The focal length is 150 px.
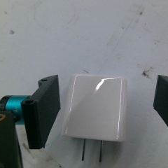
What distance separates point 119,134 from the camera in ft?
0.340

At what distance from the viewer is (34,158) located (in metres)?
0.131

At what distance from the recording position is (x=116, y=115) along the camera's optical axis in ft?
0.354

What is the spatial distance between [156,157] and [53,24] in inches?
6.72

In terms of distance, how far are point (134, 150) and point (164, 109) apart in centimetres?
5.0

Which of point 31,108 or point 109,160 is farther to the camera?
point 109,160

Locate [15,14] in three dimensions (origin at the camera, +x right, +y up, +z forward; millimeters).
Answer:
(-83, 84, 190)

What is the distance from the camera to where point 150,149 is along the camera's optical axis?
0.401 ft

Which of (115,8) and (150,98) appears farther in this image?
(115,8)

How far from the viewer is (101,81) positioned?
11.8 cm

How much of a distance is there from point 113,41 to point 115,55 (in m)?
0.018

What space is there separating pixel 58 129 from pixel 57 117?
0.035ft

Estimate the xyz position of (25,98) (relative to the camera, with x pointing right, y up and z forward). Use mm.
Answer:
(-31, -8, 83)

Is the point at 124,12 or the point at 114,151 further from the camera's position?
the point at 124,12

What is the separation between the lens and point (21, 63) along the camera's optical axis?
0.542 ft

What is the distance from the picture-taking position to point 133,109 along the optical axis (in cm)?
13.5

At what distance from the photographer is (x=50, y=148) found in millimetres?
132
